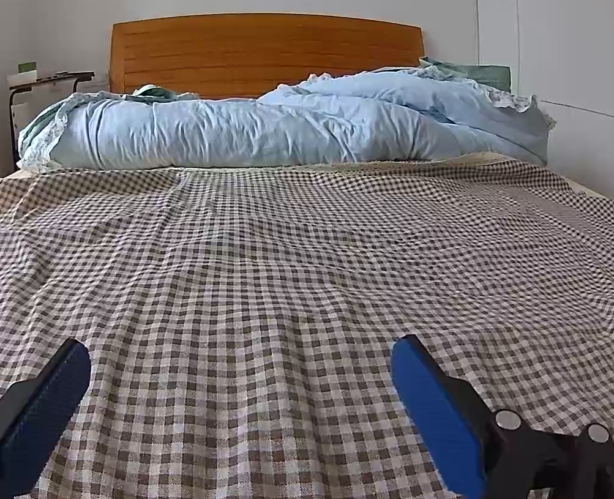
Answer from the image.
Question: depth of the spot at pixel (71, 193)
Use cm.
Answer: 56 cm.

Question: Given 17 cm, is the spot at pixel (191, 303) nearer the camera than that?
Answer: No.

Question: At which pixel can you see a satin wood headboard, and how far away, in cm?
Answer: (265, 54), 179 cm

Question: Depth to the crumpled soft blue quilt located at (275, 124), please. Use cm.
Answer: 82 cm.

